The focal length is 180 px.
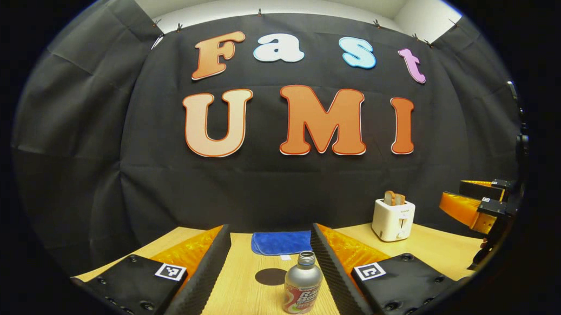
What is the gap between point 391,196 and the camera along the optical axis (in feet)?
1.82

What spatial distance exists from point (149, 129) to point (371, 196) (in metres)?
1.02

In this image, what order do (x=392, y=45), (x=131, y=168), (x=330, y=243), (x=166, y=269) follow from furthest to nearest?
1. (x=392, y=45)
2. (x=131, y=168)
3. (x=330, y=243)
4. (x=166, y=269)

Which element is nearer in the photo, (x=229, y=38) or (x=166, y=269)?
(x=166, y=269)

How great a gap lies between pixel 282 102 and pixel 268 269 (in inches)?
24.85

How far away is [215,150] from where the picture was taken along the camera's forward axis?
2.008ft

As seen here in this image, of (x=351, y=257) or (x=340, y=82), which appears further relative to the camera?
(x=340, y=82)

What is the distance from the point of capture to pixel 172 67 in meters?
0.63

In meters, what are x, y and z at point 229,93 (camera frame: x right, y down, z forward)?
(-0.200, -0.289, 0.618)

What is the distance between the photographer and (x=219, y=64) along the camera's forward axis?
638 mm

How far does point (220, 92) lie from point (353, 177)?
2.176 ft

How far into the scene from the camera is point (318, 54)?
2.102ft

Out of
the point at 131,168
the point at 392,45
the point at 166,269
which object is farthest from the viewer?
the point at 392,45

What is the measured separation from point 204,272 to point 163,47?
1.16 meters

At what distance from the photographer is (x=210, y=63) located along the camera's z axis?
63.9 cm

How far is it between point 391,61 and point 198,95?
39.09 inches

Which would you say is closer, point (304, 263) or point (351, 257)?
point (351, 257)

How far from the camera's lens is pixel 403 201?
0.52m

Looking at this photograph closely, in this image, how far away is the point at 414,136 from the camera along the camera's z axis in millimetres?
626

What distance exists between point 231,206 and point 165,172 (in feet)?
1.04

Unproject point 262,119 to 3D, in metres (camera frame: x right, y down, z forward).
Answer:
(-0.067, -0.160, 0.618)

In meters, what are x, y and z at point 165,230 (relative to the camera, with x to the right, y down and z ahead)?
(-0.490, 0.370, 0.567)

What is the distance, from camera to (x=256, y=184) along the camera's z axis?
62.3 cm
